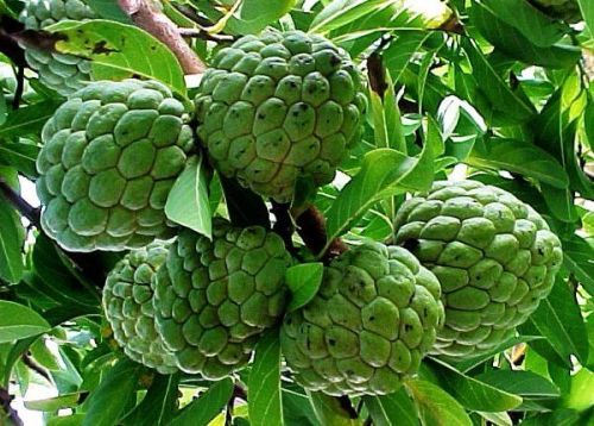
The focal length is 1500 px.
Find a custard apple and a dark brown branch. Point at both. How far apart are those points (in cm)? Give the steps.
Custard apple: at (480, 260), depth ~ 71.1 cm
Dark brown branch: at (317, 235), depth ~ 71.9 cm
Gap in the image plane ~ 7.8 cm
Depth gap = 71.9 - 71.1 = 0.8 cm
Distance = sqrt(gap in the image plane**2 + depth gap**2) = sqrt(7.8**2 + 0.8**2) = 7.8 cm
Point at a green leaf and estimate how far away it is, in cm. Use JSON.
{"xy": [120, 51], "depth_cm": 71.4}
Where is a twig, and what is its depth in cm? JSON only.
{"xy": [204, 35], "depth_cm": 80.3}
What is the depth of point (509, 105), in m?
0.890
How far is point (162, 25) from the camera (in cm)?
76.2
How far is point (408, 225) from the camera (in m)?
0.733
